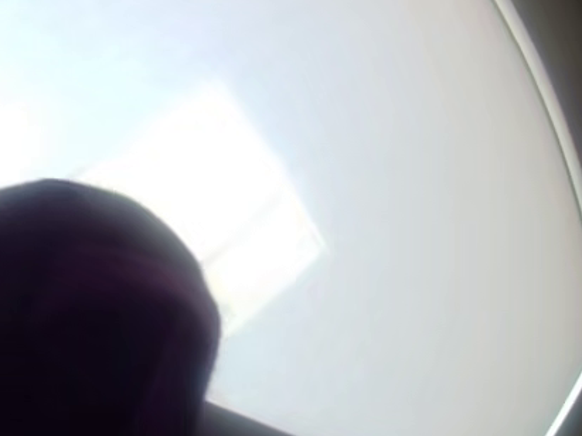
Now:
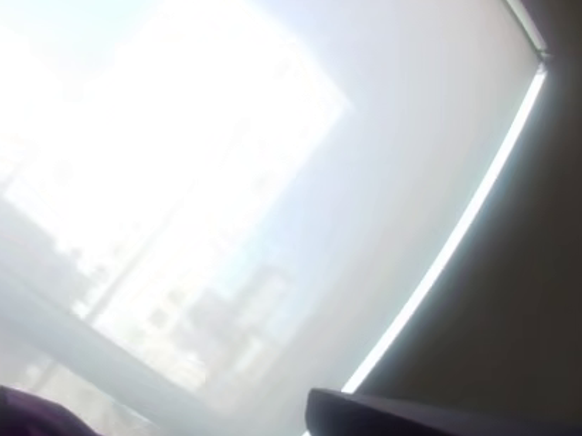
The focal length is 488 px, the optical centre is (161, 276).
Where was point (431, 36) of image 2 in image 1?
[529, 319]
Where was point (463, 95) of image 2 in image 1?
[534, 379]
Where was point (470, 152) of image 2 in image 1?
[522, 434]
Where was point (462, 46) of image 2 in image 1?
[548, 327]
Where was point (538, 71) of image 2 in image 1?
out of view
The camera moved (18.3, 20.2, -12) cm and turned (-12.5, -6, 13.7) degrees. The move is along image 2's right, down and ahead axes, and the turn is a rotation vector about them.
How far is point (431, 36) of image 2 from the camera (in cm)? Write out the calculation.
Same point in image 1: (529, 319)
Lens distortion: too large to triangulate
Estimated depth ≈ 66.2 cm
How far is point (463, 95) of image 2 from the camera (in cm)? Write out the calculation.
Same point in image 1: (534, 379)
Lens distortion: too large to triangulate
Estimated depth ≈ 70.3 cm
